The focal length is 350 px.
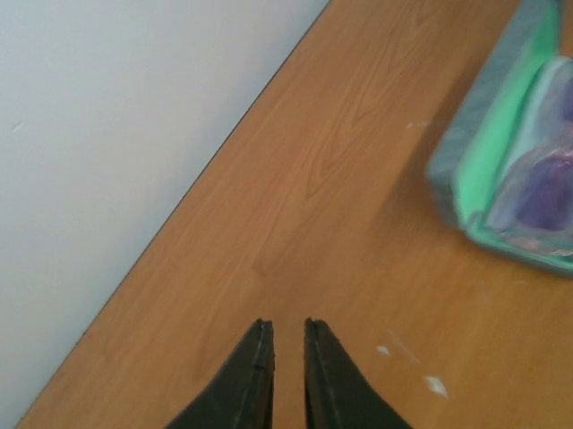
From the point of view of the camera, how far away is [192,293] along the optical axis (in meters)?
0.373

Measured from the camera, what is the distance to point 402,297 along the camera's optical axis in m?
0.249

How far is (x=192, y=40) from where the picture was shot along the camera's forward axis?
456 millimetres

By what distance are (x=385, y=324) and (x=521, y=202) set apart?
118mm

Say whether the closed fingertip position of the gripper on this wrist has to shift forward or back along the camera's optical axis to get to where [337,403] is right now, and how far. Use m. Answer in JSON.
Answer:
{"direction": "back", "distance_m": 0.039}

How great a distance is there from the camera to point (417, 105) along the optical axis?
0.334 m

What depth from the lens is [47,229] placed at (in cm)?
41.3

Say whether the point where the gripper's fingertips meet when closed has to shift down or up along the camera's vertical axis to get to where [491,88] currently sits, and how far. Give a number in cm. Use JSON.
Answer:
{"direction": "up", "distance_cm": 10.8}

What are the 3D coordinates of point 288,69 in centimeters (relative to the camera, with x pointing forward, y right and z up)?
(51.0, 0.8, 21.4)

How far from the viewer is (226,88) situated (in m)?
0.510

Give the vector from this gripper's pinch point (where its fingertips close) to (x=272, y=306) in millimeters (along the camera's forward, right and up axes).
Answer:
(213, -11, -45)

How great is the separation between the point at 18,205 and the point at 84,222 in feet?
0.237

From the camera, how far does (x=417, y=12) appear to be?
41.1 centimetres

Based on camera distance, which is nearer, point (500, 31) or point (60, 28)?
point (500, 31)

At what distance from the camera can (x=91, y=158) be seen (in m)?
0.420

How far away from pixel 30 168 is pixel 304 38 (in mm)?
408

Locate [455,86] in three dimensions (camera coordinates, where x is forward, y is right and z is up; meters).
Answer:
(0.322, 0.159, 0.120)

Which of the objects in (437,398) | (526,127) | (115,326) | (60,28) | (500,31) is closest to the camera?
(437,398)

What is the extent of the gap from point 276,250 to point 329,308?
86 millimetres

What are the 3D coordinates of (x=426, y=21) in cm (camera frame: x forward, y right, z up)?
(39.2, 16.2, 22.0)

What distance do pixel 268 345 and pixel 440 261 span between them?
0.665 feet

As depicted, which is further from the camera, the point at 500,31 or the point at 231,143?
the point at 231,143

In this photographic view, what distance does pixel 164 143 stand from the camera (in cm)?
47.4

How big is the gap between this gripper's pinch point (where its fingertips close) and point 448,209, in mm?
158

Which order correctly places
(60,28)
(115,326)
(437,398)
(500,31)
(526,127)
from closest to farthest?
1. (437,398)
2. (526,127)
3. (500,31)
4. (60,28)
5. (115,326)

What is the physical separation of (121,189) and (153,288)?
0.455 ft

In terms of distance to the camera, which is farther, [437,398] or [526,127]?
[526,127]
